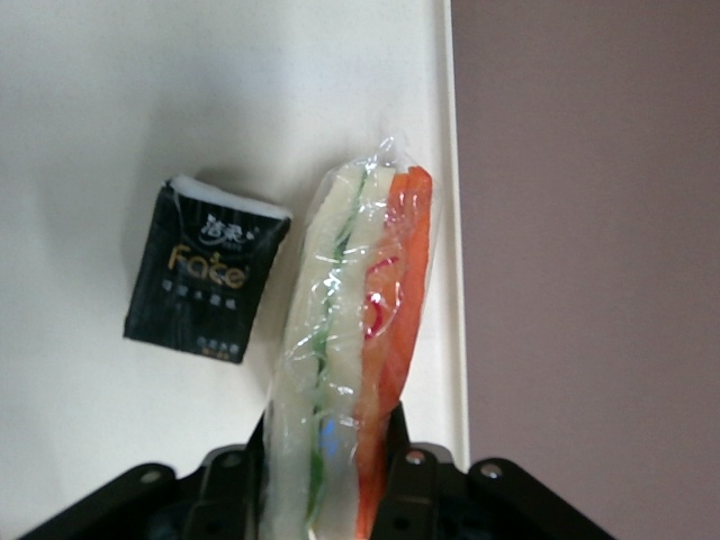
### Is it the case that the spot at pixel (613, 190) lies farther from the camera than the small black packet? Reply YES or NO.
YES

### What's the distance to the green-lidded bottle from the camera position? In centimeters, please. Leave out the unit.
Not in view

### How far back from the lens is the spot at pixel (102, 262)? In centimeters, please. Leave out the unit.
20.2

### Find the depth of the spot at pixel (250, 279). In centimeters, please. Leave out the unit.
18.7

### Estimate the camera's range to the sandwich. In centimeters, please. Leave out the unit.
14.2

